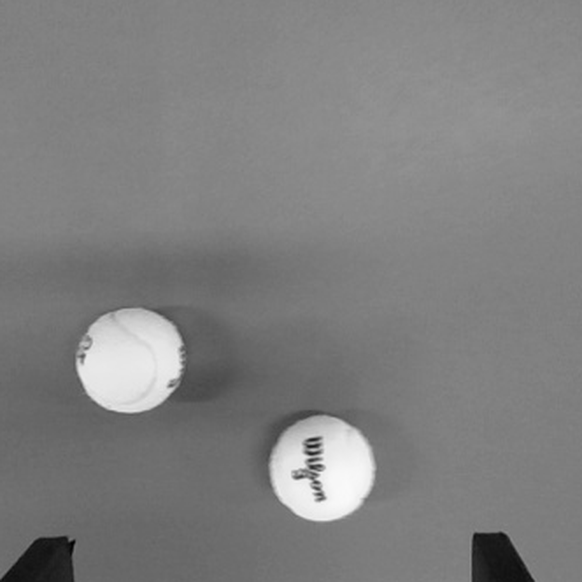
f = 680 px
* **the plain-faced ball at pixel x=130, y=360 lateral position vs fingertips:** Left 10.1 centimetres
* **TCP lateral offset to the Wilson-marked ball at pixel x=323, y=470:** Right 1.7 centimetres
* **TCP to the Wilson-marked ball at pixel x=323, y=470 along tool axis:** 25.4 centimetres
